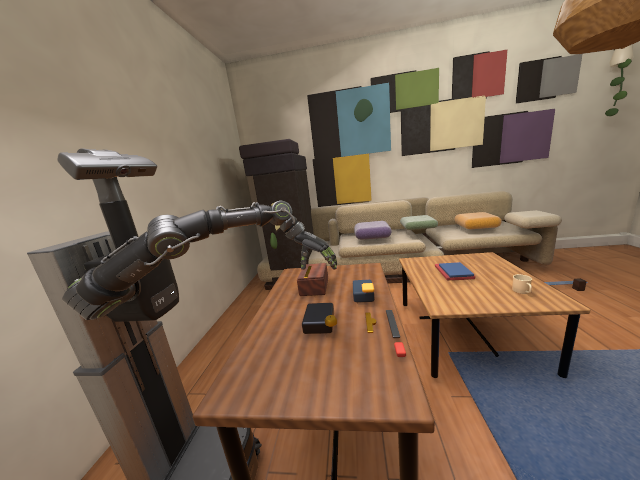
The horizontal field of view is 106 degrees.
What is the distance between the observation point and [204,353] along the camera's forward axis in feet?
6.59

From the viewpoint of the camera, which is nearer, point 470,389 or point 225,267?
point 470,389

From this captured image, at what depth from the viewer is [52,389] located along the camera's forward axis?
1128mm

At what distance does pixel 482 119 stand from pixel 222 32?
3.06m

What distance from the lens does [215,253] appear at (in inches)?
99.86

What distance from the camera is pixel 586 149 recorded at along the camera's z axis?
2916mm

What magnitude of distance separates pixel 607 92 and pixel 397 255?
3030 mm

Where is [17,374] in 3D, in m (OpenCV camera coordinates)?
(-1.282, 0.570, 1.018)

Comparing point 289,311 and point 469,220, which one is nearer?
point 289,311

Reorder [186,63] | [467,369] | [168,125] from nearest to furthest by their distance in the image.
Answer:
[467,369] → [168,125] → [186,63]

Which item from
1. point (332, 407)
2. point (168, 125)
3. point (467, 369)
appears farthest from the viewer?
point (168, 125)

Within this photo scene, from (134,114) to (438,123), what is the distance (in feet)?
10.19

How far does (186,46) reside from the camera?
2.33 metres

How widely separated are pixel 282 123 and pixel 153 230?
9.994 feet

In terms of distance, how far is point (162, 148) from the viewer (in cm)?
192.2

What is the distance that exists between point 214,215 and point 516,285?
5.677ft

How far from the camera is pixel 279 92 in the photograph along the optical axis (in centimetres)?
310.9

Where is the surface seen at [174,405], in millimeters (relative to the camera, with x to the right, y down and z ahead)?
(-619, 705, 1023)

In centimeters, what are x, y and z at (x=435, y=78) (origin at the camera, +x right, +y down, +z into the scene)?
(136.8, -191.3, 284.6)

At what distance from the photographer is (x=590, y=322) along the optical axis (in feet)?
6.03

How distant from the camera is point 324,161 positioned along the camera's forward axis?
10.728ft

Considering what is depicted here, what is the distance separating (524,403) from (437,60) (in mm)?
3373

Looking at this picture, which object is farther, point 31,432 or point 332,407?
point 31,432
